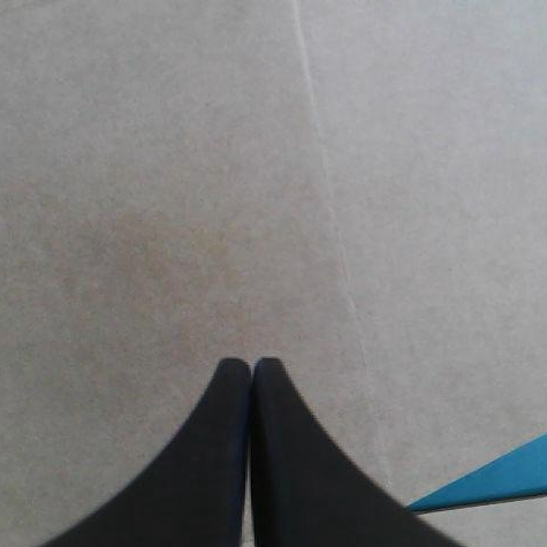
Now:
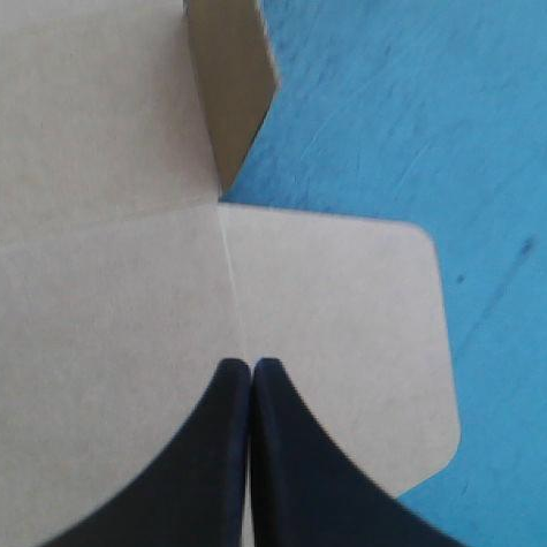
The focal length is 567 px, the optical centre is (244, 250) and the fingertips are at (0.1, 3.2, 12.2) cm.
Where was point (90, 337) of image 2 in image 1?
[78, 192]
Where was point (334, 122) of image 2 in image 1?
out of view
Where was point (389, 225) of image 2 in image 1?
out of view
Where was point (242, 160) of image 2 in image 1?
out of view
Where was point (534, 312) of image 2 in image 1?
out of view
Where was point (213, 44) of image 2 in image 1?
out of view
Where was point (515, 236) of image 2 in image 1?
out of view
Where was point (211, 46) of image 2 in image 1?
out of view
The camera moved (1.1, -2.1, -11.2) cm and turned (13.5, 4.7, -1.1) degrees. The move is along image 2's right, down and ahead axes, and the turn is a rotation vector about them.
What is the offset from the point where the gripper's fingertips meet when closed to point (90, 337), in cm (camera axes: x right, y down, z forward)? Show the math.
Match in image 1: (78, 192)
Lens distortion: small
With the camera's turn undone = (78, 192) rotated by (-13.5, -4.7, 1.1) degrees = (25, 323)
Disparity in x = 25 - 90 = -65 px
Pixels from centre = 25 - 244 = -219 px
Depth = (focal length * move right - pixels from centre * move ahead) / disparity = (567 * 1.1 - (-219) * (-11.2)) / (-65) = (623.7 - 2452.8) / (-65) = -1829.1 / (-65) = 28.1 cm
Right of the camera = (x - centre x) * depth / focal length = (90 - 244) * 28.1 / 567 = -7.6 cm
Down from the camera = (y - centre y) * depth / focal length = (337 - 250) * 28.1 / 567 = 4.3 cm
Offset = (right, down, depth) - fingertips = (-7.6, 4.3, 28.1) - (0.1, 3.2, 12.2) = (-7.7, 1.1, 15.9) cm
Would closing now pinch that exact spot? no
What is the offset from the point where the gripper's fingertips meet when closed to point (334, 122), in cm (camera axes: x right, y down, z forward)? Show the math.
Match in image 1: out of view, so can't triangulate
Depth ≈ 28.0 cm
Right of the camera = (x - centre x) * depth / focal length = (334 - 244) * 28.0 / 567 = 4.4 cm
Down from the camera = (y - centre y) * depth / focal length = (122 - 250) * 28.0 / 567 = -6.3 cm
Offset = (right, down, depth) - fingertips = (4.4, -6.3, 28.0) - (0.1, 3.2, 12.2) = (4.3, -9.5, 15.8) cm
Would closing now pinch that exact spot? no
